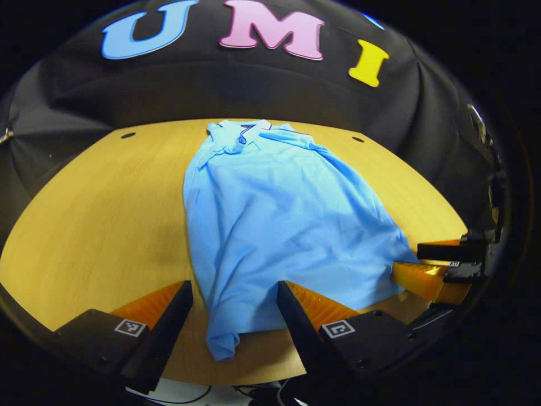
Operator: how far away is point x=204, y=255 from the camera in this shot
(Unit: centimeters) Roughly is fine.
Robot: The depth is 16 cm.
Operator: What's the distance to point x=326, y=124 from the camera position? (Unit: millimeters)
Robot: 640 mm, roughly.
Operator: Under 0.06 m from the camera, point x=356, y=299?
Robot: No
